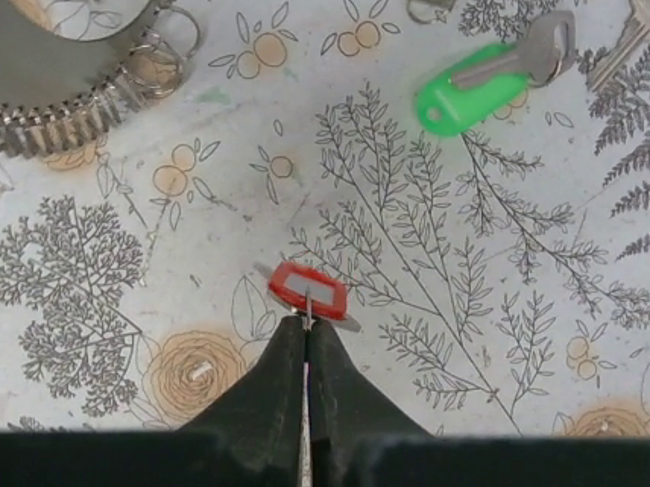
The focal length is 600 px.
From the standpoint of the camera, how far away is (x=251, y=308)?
22.8cm

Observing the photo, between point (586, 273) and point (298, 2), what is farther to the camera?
point (586, 273)

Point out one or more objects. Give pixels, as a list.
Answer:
- red-tagged key (310, 292)

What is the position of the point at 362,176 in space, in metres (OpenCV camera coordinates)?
(0.014, -0.025, 0.226)

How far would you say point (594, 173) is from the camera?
23.4 centimetres

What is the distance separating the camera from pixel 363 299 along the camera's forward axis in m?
0.231

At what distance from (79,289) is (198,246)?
0.048 meters

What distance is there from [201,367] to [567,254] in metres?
0.151

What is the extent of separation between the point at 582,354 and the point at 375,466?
234 millimetres

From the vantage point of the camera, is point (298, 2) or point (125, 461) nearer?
point (125, 461)

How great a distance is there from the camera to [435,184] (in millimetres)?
229

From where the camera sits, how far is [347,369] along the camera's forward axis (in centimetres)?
10.9

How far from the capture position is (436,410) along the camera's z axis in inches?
9.40

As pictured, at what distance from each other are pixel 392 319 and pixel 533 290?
5.8cm

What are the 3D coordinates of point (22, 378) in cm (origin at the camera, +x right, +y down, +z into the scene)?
(-11.6, 5.2, 22.3)

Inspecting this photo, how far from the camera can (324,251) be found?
228 mm

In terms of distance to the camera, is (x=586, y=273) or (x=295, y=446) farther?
(x=586, y=273)

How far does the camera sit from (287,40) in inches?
8.62
